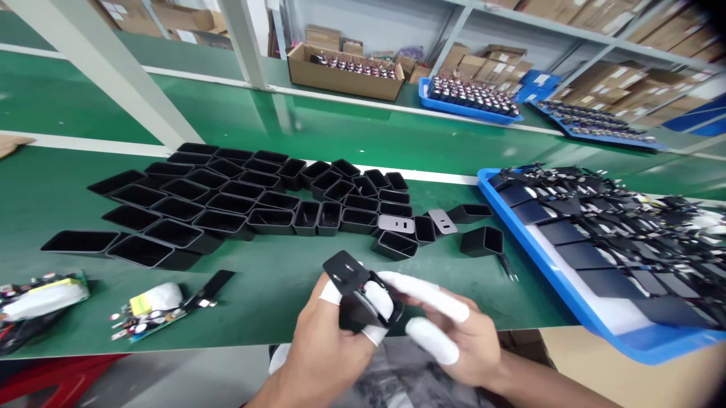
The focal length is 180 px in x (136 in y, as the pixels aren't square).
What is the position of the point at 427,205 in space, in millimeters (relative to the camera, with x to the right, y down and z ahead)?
(140, 7, 371)

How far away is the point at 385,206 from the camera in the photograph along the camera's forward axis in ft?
1.025

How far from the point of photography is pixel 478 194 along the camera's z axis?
41.8 cm

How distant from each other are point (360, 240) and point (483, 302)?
0.732ft

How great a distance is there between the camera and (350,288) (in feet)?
0.448

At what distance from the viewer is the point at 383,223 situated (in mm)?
265

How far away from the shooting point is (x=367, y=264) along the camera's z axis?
275 millimetres

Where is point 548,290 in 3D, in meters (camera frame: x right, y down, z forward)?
(0.321, 0.199, 0.302)

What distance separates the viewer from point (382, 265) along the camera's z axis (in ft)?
0.910

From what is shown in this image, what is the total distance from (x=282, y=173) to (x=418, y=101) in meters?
0.769

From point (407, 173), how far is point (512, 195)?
9.27 inches

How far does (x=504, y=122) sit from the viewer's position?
27.90 inches

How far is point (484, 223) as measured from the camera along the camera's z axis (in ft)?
1.219

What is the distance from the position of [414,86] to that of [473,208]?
36.24 inches

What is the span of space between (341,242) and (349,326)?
0.142 meters

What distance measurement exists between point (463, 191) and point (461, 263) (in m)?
0.221

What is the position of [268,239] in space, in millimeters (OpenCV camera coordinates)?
(-142, 76, 276)

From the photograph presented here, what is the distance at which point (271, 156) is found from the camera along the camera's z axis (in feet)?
1.027
